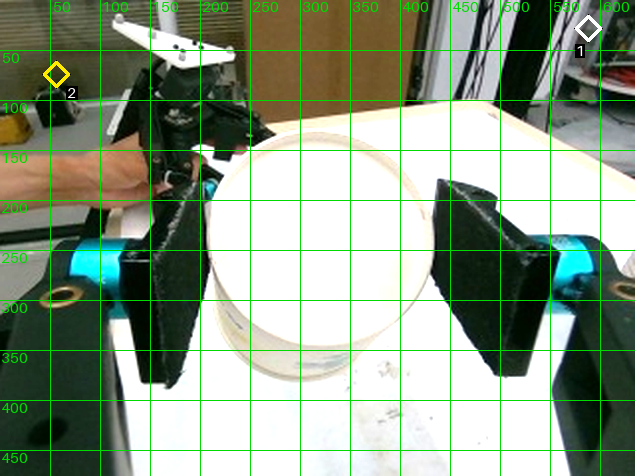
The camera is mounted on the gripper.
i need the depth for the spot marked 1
Around 270.3 centimetres.
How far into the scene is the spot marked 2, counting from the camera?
It's about 192.6 centimetres away.
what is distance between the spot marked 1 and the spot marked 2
Roughly 299.1 centimetres.
